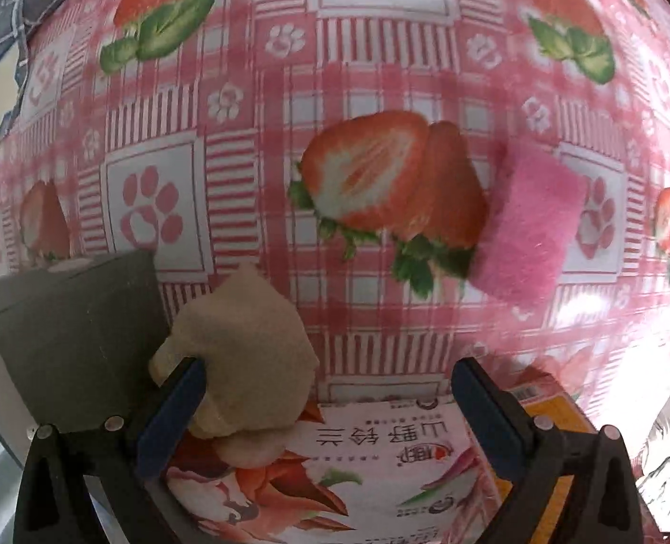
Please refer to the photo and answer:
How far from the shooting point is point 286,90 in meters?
0.12

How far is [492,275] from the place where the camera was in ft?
0.41

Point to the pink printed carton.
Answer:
(335, 476)

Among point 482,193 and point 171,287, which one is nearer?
point 482,193

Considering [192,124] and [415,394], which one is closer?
[192,124]

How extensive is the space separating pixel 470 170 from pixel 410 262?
0.06 metres

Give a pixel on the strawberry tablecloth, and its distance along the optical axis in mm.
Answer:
(259, 152), 130 mm

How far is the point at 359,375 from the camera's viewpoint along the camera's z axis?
161 millimetres

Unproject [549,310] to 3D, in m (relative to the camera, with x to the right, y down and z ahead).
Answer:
(0.132, 0.023, 0.143)

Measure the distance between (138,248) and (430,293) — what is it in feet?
0.55

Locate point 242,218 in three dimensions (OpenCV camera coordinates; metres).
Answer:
(-0.046, -0.027, 0.140)

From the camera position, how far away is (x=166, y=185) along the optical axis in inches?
5.34

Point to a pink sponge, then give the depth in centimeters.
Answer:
(530,228), 11.4 centimeters

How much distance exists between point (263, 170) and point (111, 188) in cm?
10.4

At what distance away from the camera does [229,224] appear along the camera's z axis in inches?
5.55

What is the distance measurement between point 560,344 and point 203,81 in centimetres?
26.9

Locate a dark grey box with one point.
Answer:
[78, 329]

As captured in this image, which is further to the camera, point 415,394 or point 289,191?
point 415,394

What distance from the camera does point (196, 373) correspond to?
4.07 inches

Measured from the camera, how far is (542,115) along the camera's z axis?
114 mm

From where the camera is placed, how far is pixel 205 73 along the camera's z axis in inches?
4.63
